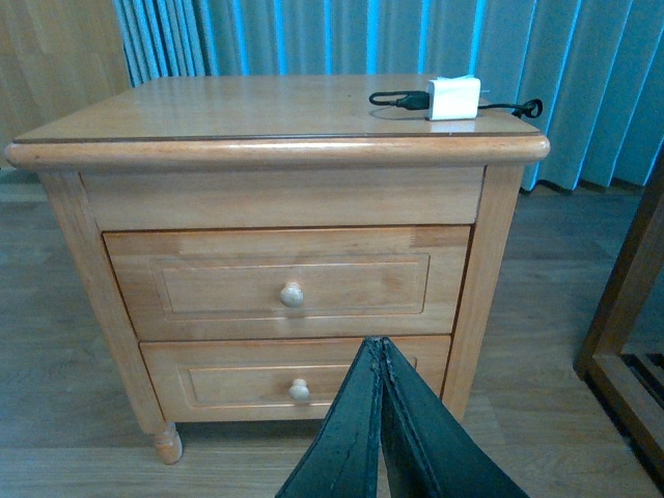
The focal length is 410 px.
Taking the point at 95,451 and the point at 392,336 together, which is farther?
the point at 95,451

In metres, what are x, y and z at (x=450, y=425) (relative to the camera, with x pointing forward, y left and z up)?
(0.070, -0.020, -0.029)

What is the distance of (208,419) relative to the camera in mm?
567

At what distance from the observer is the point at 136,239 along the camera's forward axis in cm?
41.2

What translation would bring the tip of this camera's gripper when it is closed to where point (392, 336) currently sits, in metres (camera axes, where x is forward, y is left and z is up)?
(0.395, -0.064, -0.076)

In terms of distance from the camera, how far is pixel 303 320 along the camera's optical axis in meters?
0.475

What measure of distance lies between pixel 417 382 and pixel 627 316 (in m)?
0.798

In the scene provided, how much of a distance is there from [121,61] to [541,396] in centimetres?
145.2

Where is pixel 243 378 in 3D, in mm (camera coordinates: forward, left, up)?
(523, 114, -157)

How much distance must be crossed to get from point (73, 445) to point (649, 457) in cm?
89.0

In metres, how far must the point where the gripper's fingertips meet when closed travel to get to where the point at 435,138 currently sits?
0.302

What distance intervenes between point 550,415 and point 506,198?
1.601 ft

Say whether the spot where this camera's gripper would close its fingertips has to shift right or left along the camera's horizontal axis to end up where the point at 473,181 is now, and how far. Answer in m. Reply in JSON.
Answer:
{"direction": "right", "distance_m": 0.125}

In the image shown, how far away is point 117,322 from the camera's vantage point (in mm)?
464

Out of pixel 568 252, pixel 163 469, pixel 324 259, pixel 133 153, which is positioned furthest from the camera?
pixel 568 252

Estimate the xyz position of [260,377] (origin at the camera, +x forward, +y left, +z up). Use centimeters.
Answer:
(52.3, 9.1, -15.6)

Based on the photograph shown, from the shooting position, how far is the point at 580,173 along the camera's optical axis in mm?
1574

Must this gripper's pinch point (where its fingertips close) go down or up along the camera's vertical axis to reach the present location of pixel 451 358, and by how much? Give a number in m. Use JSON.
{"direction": "down", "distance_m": 0.108}

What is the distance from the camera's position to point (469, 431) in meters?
0.678

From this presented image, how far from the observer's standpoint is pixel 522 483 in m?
0.600

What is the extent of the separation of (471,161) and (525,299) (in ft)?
2.367

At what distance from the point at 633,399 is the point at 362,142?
63.7 cm

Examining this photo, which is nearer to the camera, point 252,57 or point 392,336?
point 392,336

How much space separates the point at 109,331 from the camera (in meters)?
0.472

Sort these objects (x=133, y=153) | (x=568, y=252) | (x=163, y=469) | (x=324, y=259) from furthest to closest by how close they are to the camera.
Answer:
(x=568, y=252) > (x=163, y=469) > (x=324, y=259) > (x=133, y=153)

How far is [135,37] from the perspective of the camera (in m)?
1.179

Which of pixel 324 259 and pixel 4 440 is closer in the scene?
pixel 324 259
